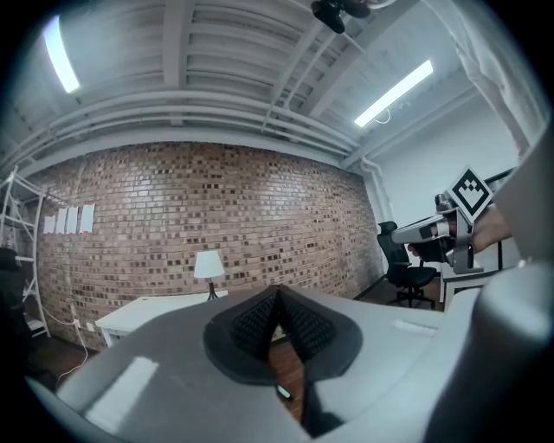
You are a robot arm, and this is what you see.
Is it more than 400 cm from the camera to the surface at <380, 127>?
No.
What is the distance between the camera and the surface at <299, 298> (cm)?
About 8.2 cm.
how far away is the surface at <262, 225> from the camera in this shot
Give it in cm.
About 138.0 cm.
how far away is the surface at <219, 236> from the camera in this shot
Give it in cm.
About 116.6 cm.
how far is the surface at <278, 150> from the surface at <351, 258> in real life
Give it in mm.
About 2019 mm.
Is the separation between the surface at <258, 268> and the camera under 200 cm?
Yes.
